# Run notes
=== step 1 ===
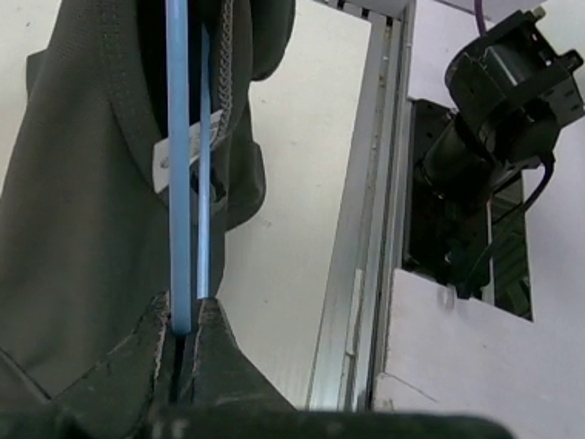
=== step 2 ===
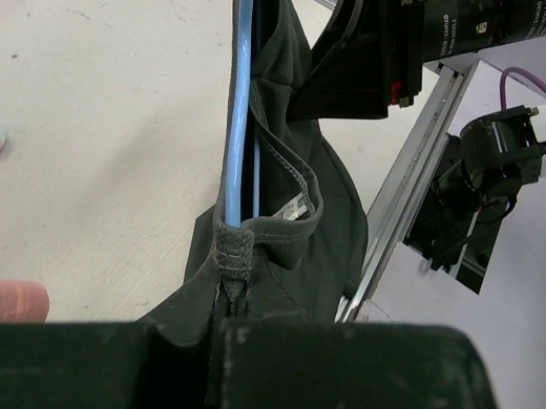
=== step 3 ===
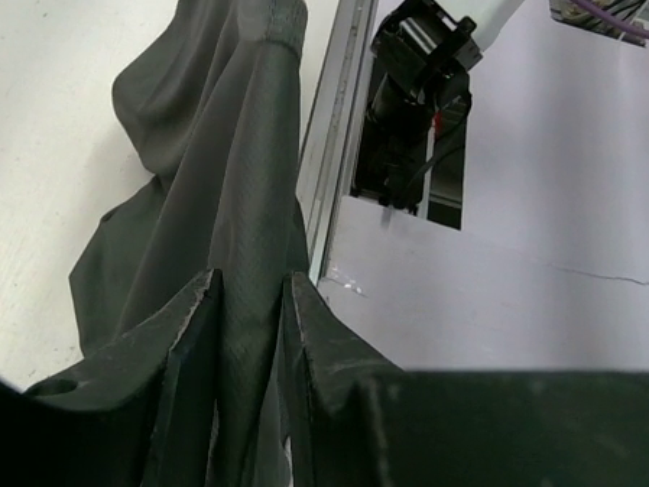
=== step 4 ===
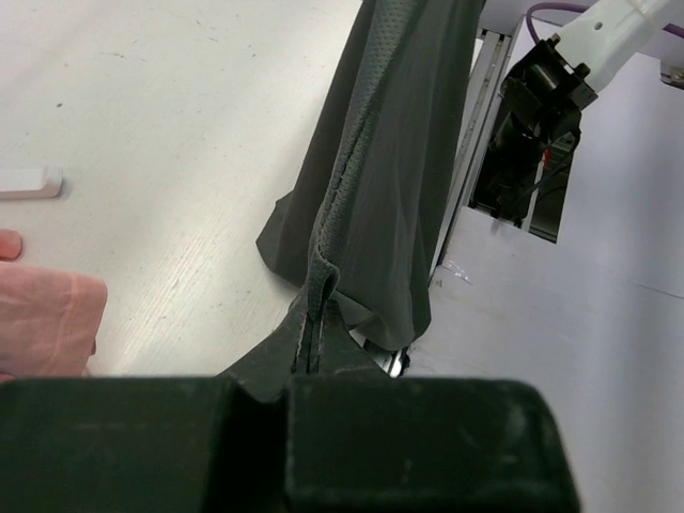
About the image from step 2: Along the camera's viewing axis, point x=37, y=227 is 42.5 centimetres out.
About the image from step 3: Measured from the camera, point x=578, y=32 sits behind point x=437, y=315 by 22.8 centimetres.
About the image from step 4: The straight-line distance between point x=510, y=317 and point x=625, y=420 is 15.0 centimetres.
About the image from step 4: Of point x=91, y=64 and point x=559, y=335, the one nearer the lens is point x=559, y=335.
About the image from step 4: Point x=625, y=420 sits 42.5 centimetres from the camera.
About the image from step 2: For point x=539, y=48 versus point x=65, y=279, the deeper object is point x=539, y=48.
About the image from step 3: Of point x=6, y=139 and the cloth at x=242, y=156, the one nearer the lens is the cloth at x=242, y=156.
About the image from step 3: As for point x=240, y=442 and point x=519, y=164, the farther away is point x=519, y=164.
